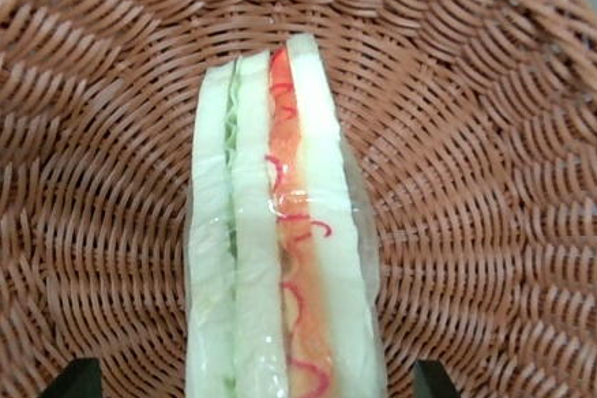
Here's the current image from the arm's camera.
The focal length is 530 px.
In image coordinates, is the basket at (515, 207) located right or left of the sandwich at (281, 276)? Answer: right
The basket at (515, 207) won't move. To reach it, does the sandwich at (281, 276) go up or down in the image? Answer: up
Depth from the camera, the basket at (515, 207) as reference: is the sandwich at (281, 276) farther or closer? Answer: closer
